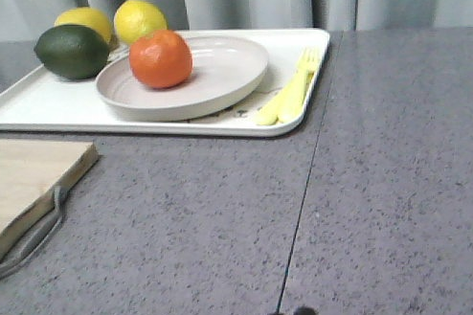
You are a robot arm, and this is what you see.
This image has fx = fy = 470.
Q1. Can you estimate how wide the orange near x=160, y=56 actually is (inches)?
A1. 2.8

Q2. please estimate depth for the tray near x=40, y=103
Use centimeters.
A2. 57.2

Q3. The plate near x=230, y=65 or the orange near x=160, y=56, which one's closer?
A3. orange

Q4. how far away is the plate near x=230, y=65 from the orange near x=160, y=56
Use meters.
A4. 0.106

